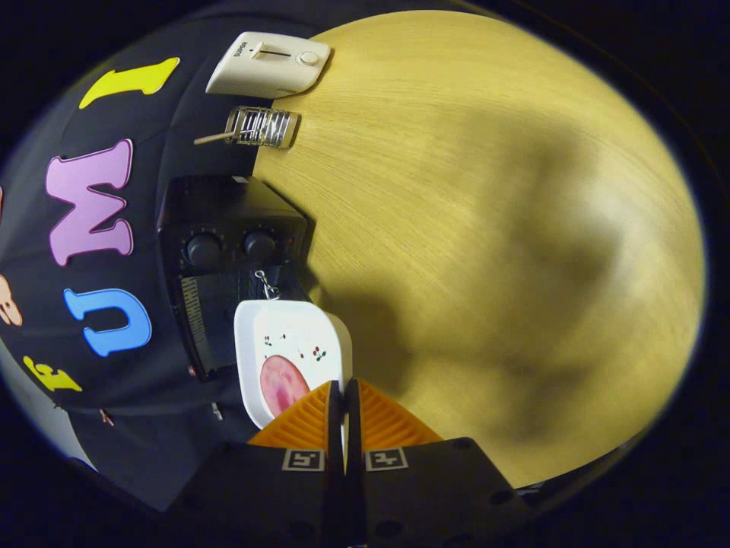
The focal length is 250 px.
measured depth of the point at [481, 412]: 16.1 centimeters
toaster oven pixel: [226, 251]
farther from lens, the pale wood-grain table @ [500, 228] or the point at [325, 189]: the point at [325, 189]
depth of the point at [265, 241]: 26.1 centimeters
